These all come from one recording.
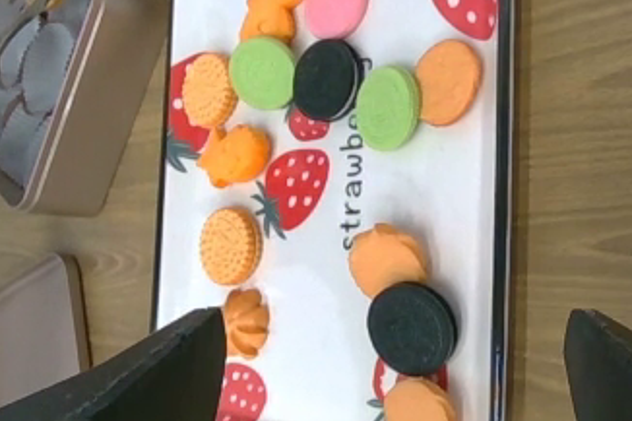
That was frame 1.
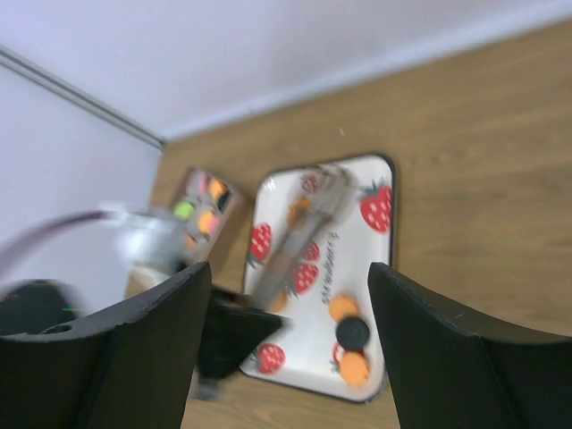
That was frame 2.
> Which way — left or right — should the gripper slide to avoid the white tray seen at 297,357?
Left.
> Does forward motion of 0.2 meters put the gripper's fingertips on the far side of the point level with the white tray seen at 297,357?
Yep.
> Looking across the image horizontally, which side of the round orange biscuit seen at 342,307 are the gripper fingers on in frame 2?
Left.
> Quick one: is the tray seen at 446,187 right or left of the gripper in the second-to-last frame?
Right.
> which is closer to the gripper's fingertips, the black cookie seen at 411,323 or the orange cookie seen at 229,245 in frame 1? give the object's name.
The black cookie.
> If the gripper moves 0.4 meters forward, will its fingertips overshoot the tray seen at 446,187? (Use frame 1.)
Yep.
